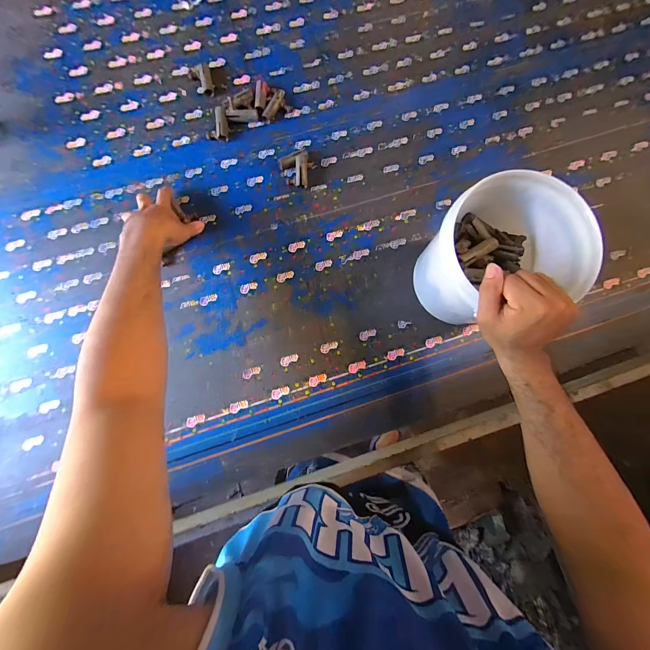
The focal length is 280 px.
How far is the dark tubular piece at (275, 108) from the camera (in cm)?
56.7
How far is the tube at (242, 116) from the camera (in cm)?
55.9
